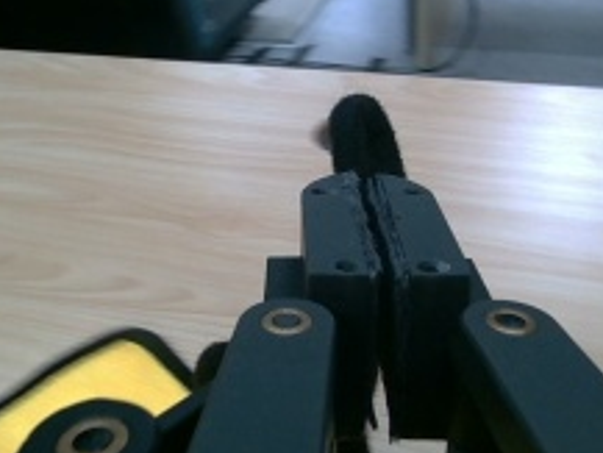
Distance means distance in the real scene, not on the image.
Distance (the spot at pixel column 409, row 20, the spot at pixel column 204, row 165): 1.423 m.
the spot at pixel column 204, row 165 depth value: 0.429 m.
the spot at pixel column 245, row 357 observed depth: 0.065 m.
